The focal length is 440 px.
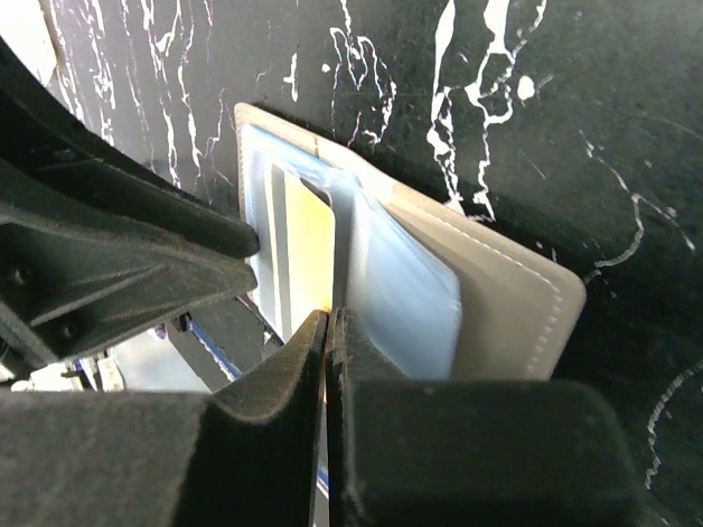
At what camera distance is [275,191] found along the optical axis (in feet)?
0.579

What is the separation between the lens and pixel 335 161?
0.151m

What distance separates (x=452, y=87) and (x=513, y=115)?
0.019 metres

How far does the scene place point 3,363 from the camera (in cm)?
15.2

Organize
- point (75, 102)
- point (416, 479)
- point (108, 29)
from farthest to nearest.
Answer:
point (75, 102) → point (108, 29) → point (416, 479)

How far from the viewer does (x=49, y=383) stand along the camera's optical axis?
3.869ft

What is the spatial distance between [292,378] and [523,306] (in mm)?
61

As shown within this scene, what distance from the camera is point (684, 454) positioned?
0.097 m

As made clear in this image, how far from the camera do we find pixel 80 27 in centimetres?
33.5

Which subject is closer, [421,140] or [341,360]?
[341,360]

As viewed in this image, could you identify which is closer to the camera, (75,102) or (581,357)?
(581,357)

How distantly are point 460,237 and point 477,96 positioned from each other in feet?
0.118

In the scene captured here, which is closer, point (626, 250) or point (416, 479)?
point (416, 479)

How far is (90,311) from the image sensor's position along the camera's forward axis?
172 mm

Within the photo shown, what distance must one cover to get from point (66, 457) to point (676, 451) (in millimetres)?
119

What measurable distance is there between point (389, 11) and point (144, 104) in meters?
0.218

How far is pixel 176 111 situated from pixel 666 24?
23.4 cm

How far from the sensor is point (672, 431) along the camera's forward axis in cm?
9.8

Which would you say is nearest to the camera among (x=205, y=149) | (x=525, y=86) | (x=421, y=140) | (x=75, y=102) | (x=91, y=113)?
(x=525, y=86)

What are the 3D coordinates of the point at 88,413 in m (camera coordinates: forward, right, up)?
(0.032, -0.019, -0.011)

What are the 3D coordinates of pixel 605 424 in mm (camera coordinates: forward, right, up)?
(33, 19, -12)

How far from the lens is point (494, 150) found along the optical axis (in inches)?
4.34

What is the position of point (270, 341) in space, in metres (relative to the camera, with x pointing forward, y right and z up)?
(0.253, -0.046, -0.045)
